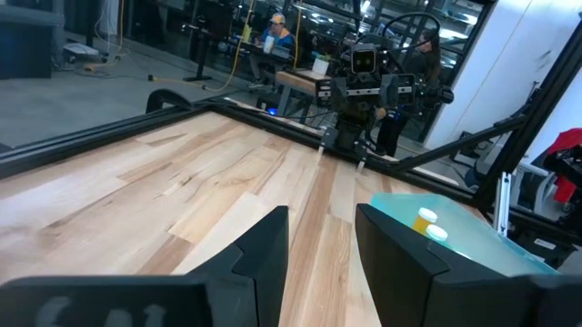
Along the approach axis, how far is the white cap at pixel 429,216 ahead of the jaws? 29.2 centimetres.
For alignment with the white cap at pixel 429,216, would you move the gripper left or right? Right.
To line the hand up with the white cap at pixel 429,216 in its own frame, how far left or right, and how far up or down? 19.2 centimetres to the right, then 16.5 centimetres down.
